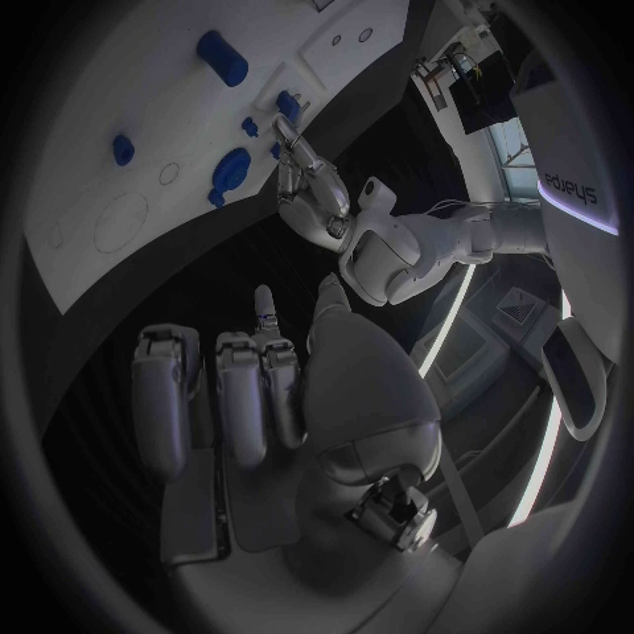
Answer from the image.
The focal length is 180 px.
Estimate the camera's range to point (206,247). Give it in centimetres. Format: JSON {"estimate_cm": 35.4}
Estimate the camera's range to point (205,185). Give it in centimetres. Format: JSON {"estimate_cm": 18.7}
Estimate the camera's range to point (181,211). Give it in centimetres. Format: JSON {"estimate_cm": 18.3}
Estimate the camera's range to point (445,388). Give it in centimetres. Format: JSON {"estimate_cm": 189.1}
Estimate the camera's range to point (259,229). Give it in centimetres. Format: JSON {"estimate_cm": 69.5}
Estimate the camera's range to point (178,184). Give it in centimetres. Format: JSON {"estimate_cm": 14.2}
